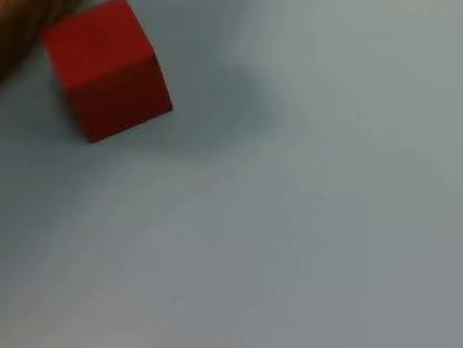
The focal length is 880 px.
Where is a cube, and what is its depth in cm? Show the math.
Pixel: (109, 65)
Endpoints: (84, 11), (130, 128)
Span in pixels = sqrt((130 - 84)**2 + (128 - 11)**2) = 126 px
True span ~ 6.7 cm
Distance from the camera = focal length * true span / span in pixels = 880 * 6.7 / 126 = 46.8 cm
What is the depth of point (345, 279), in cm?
42.2
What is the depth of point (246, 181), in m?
0.459
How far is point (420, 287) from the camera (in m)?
0.416
